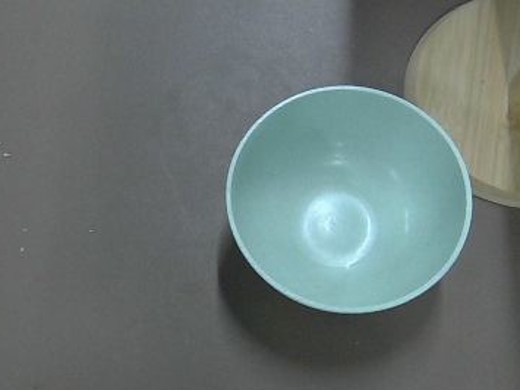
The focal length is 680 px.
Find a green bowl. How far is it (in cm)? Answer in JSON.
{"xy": [349, 188], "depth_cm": 42.2}
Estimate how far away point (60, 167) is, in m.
0.450
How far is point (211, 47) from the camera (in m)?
0.467
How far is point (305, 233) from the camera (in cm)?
41.7
